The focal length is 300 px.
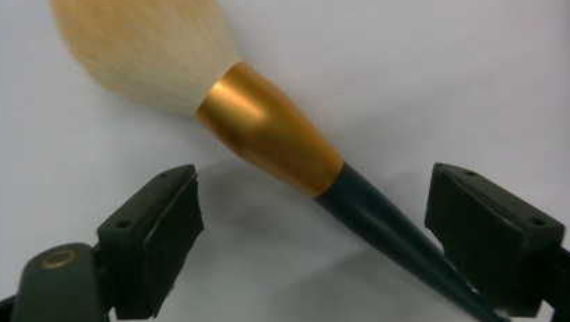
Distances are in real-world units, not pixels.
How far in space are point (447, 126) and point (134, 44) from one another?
0.109 m

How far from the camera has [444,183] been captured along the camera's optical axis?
0.083 meters

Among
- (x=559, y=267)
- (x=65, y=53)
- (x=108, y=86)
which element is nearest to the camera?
(x=559, y=267)

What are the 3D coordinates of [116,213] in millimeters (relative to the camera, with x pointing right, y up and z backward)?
(-36, -11, -64)

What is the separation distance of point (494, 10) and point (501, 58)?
0.018 metres

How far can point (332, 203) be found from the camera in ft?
0.321

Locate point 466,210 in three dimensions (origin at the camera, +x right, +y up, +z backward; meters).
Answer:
(0.045, -0.012, -0.075)

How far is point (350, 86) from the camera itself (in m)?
0.112

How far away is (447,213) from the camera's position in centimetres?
8.3

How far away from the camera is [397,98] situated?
0.113 meters

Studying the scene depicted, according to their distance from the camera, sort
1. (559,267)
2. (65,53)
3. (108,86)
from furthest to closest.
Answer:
(65,53) > (108,86) > (559,267)

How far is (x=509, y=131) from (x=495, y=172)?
17 millimetres

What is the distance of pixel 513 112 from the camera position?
0.118m

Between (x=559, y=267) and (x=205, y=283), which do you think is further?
(x=205, y=283)

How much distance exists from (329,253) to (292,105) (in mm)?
60

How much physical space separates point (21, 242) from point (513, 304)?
149mm

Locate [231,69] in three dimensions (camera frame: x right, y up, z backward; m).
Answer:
(-0.015, 0.025, -0.082)

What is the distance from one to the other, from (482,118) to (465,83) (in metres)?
0.015

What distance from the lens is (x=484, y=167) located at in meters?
0.118

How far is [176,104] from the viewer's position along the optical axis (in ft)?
0.278

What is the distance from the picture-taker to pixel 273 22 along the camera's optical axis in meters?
0.108

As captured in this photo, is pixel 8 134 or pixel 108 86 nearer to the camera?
pixel 108 86

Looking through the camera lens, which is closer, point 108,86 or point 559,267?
point 559,267
